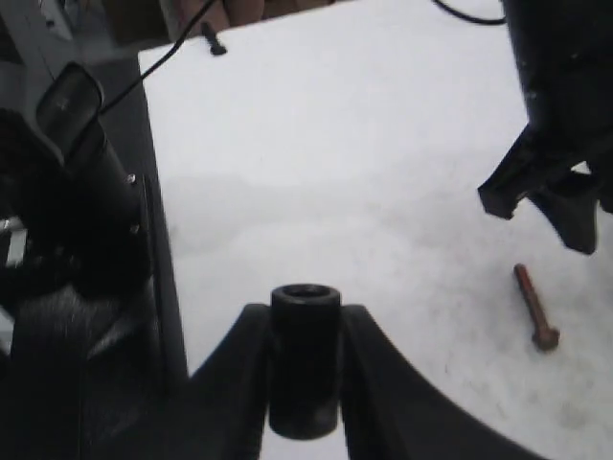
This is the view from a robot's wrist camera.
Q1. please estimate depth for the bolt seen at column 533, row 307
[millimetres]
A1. 382 millimetres

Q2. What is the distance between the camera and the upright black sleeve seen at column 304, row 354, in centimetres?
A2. 10.5 centimetres

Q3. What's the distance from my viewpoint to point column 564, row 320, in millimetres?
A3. 380 millimetres

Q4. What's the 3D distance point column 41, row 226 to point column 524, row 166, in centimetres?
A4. 40.6 centimetres

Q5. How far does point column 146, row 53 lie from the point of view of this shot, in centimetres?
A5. 69.6 centimetres

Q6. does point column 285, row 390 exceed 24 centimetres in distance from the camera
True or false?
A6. false

